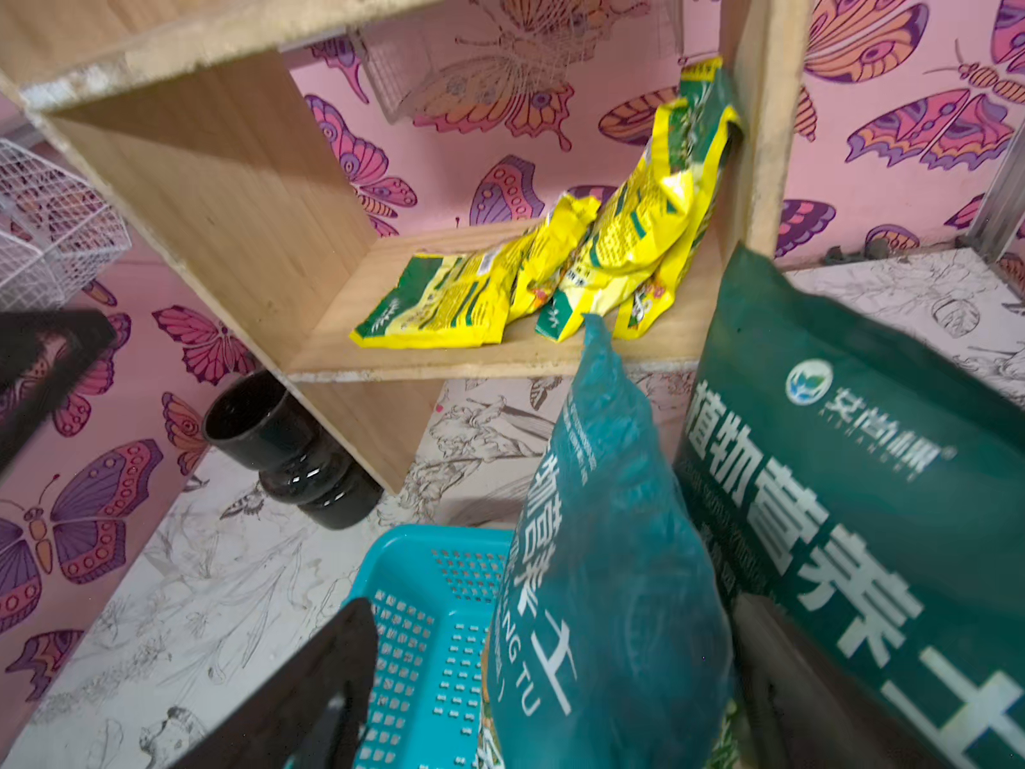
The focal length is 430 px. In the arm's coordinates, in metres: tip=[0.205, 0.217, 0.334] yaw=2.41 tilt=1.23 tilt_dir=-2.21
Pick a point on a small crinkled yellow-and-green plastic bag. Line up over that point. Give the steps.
Small crinkled yellow-and-green plastic bag: pixel (647, 308)
Where the gripper would land: (660, 758)
Offset right in the picture ≈ 0.038 m, after correcting for the viewing angle (in raw pixels, the point is left of the landing spot)
Offset up in the picture ≈ 0.215 m
Picture right, in the arm's axes = (cos(yaw), sin(yaw)) = (cos(2.41), sin(2.41)) = (-0.744, 0.668)
Picture up, in the arm's axes = (-sin(yaw), cos(yaw)) = (-0.668, -0.744)
Move = offset right × picture right + offset up × picture up = 0.038 × (-0.744, 0.668) + 0.215 × (-0.668, -0.744) = (-0.172, -0.135) m
Target = tip + move = (0.205, 0.217) + (-0.172, -0.135) = (0.033, 0.082) m
Length of the move = √((-0.172)² + (-0.135)²) = 0.219 m
Lined up before the move (within 0.02 m)? 0.219 ≥ 0.02, so no
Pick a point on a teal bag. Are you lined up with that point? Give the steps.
Teal bag: pixel (967, 559)
Where the gripper would land: (660, 758)
Offset right in the picture ≈ 0.107 m
Offset up in the picture ≈ 0.022 m
Picture right, in the arm's axes = (cos(yaw), sin(yaw)) = (cos(2.41), sin(2.41)) = (-0.744, 0.668)
Picture up, in the arm's axes = (-sin(yaw), cos(yaw)) = (-0.668, -0.744)
Move = offset right × picture right + offset up × picture up = 0.107 × (-0.744, 0.668) + 0.022 × (-0.668, -0.744) = (-0.094, 0.055) m
Target = tip + move = (0.205, 0.217) + (-0.094, 0.055) = (0.111, 0.272) m
Length of the move = √((-0.094)² + 0.055²) = 0.109 m
Lined up (within 0.02 m)? 0.109 ≥ 0.02, so no
